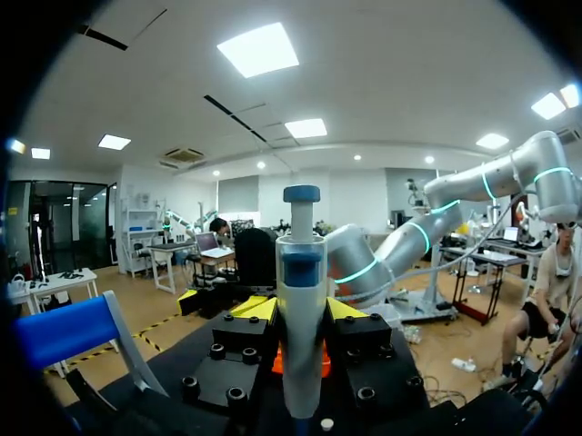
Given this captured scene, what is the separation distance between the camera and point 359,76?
1.52 metres

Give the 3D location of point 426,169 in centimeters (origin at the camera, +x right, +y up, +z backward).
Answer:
(362.9, 166.9, -454.8)

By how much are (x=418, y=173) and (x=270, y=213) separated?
4503 mm

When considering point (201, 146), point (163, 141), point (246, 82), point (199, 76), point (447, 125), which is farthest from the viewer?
point (201, 146)

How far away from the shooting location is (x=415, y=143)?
122.50 inches

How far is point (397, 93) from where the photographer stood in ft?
5.54

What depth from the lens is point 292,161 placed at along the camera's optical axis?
14.711 feet

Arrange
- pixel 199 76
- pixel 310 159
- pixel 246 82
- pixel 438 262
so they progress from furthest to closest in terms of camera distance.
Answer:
pixel 310 159 → pixel 438 262 → pixel 246 82 → pixel 199 76

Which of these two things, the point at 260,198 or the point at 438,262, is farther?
the point at 260,198

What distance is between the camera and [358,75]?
151.1 centimetres

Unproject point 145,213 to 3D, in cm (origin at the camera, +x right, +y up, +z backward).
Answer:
(-383.3, 35.0, -365.6)

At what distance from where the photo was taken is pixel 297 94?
193.0 cm

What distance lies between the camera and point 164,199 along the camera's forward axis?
4.05 meters

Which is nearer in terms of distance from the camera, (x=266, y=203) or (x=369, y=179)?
(x=369, y=179)

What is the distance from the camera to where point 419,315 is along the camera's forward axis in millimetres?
1618

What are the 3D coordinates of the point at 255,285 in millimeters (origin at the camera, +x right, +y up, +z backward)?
(-65, -84, -262)

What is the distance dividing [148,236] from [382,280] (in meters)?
5.02

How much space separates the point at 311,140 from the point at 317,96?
1467 millimetres

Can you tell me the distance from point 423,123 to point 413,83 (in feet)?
3.61

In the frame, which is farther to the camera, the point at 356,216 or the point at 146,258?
the point at 356,216

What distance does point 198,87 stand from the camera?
4.907ft

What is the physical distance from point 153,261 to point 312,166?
171.20 inches

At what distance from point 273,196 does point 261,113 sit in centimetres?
328.1
